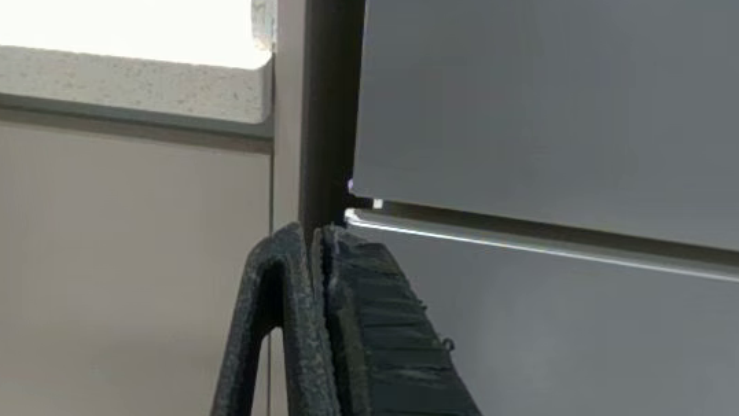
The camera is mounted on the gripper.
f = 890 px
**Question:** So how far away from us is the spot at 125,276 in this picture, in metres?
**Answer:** The estimated depth of the spot at 125,276 from the camera is 0.662 m.

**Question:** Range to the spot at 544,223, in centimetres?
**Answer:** The distance from the camera to the spot at 544,223 is 49.7 cm.

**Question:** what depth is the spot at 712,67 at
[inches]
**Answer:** Relative to the camera, the spot at 712,67 sits at a depth of 17.5 in.

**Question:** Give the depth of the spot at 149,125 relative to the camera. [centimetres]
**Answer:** The z-distance from the camera to the spot at 149,125 is 59.0 cm.

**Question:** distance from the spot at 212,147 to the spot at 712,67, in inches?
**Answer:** The straight-line distance between the spot at 212,147 and the spot at 712,67 is 11.9 in.

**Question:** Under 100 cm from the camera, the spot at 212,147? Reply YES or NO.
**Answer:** YES.

